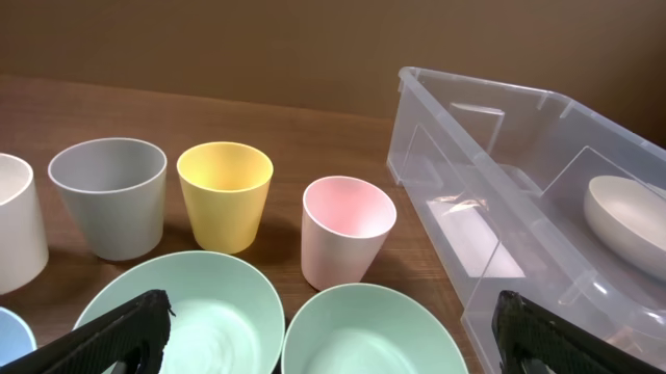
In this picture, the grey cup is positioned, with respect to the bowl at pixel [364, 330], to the left.
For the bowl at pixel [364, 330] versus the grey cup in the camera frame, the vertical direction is down.
